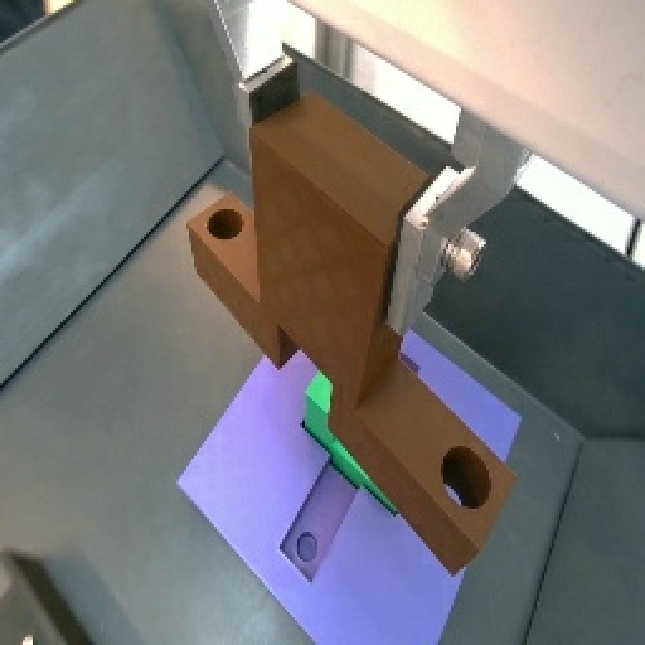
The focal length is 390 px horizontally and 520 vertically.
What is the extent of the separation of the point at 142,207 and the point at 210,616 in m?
0.374

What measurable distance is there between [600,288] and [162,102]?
0.535 meters

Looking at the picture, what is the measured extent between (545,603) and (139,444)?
0.409 m

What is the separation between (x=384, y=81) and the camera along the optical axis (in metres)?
0.483

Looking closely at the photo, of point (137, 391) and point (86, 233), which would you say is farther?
point (86, 233)

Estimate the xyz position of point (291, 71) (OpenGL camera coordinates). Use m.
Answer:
(-0.009, 0.067, -0.139)

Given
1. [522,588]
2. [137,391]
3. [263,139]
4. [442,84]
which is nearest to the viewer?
[442,84]

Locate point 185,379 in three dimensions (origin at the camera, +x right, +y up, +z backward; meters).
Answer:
(-0.147, -0.048, -0.443)

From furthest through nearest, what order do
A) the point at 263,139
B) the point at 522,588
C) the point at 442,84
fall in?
1. the point at 522,588
2. the point at 263,139
3. the point at 442,84

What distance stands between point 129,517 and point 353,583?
0.225 meters

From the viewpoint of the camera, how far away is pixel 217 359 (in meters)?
0.454

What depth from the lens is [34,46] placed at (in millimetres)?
445

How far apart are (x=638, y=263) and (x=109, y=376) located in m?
0.526

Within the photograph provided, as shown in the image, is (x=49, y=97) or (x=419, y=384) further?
(x=49, y=97)

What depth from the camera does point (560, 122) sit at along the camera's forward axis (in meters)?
0.063

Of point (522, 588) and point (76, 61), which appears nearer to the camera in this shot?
point (522, 588)

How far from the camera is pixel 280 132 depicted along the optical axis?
0.134 meters

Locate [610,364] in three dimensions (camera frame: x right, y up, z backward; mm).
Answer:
(285, -30, -376)

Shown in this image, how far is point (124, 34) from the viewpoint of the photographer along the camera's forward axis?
0.499m

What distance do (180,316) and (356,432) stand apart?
0.355 meters

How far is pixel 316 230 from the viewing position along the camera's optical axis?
13.0 cm

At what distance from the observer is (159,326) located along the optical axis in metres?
0.469

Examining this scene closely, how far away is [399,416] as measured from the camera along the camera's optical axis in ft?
0.544
